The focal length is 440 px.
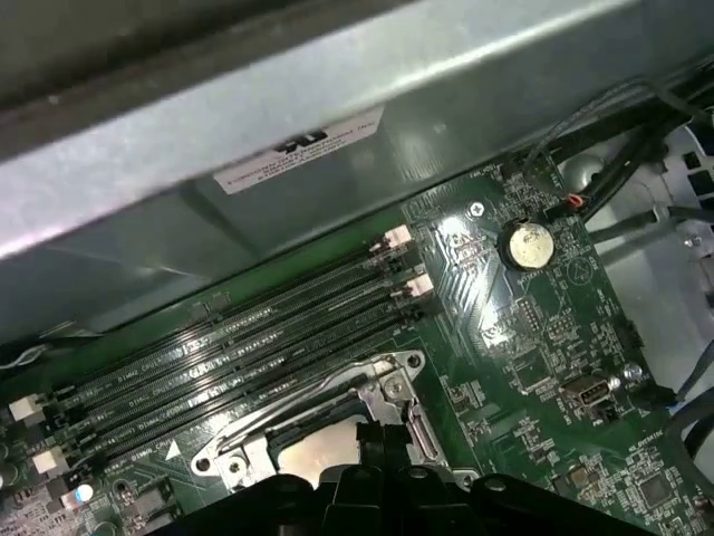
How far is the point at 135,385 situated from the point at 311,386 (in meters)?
0.070

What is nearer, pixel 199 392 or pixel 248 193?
pixel 248 193

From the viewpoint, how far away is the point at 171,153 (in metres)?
0.034

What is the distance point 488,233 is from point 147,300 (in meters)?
0.144

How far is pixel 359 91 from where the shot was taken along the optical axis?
0.036 meters

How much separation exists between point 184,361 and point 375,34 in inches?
6.59

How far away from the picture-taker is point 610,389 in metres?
0.183

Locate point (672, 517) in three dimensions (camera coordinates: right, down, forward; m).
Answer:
(0.143, 0.110, 0.198)

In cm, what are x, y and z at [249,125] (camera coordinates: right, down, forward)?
(-0.9, -1.2, 3.5)

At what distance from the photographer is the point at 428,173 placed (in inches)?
6.31

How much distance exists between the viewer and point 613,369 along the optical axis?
0.198 meters

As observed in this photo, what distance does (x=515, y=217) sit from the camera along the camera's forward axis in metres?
0.196

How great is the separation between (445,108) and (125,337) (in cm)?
15.3

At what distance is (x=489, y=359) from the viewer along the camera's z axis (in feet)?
0.631

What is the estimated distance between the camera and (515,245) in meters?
0.190

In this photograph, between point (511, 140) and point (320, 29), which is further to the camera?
point (511, 140)

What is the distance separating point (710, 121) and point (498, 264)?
113mm

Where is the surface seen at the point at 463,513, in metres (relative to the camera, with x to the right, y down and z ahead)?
(0.022, 0.050, 0.092)

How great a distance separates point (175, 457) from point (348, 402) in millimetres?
73

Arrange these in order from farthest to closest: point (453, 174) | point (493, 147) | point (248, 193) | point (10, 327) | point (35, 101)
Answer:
point (453, 174)
point (493, 147)
point (10, 327)
point (248, 193)
point (35, 101)

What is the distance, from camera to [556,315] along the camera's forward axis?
0.197 meters

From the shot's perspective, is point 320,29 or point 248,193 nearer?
point 320,29

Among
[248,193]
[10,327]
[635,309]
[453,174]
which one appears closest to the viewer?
[248,193]
